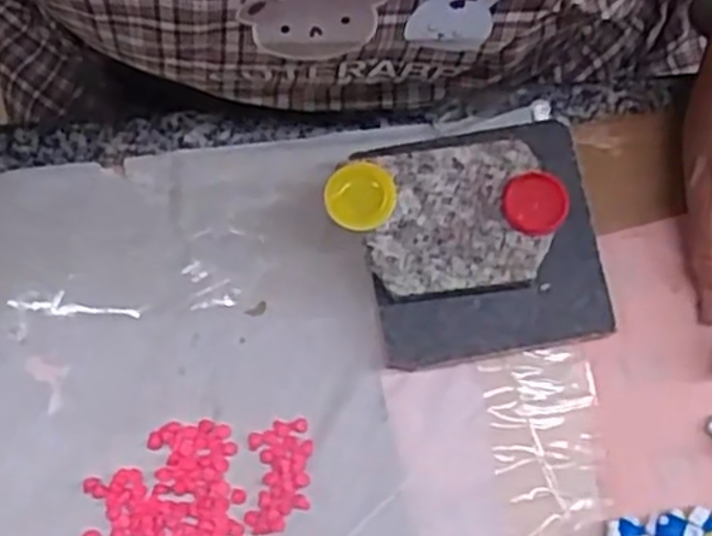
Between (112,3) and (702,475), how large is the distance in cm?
30.8

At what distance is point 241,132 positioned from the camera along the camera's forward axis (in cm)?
42.7

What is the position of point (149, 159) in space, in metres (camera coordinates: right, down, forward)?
(-0.095, -0.050, 0.413)

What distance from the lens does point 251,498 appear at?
0.382 meters

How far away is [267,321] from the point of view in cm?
40.0

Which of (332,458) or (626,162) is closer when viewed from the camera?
(332,458)

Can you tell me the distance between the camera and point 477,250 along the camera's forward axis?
1.226 feet

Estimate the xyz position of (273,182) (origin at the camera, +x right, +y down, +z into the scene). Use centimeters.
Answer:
(-3.9, -4.0, 41.7)

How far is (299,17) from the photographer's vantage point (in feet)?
1.050

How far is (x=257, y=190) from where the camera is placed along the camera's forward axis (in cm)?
41.5

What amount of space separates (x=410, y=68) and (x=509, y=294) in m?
0.106

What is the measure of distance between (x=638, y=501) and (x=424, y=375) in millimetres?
106

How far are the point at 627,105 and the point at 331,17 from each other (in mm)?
182

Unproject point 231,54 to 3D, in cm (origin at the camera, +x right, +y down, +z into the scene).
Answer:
(-4.6, -7.9, 33.4)

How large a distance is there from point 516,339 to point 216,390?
0.132 meters

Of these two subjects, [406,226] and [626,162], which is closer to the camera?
[406,226]

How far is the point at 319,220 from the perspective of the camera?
1.348 ft

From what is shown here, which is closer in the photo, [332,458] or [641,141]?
[332,458]

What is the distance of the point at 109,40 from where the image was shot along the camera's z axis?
32.9 centimetres

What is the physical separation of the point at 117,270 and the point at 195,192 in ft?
0.165

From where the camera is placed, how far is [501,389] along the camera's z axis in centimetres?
39.9
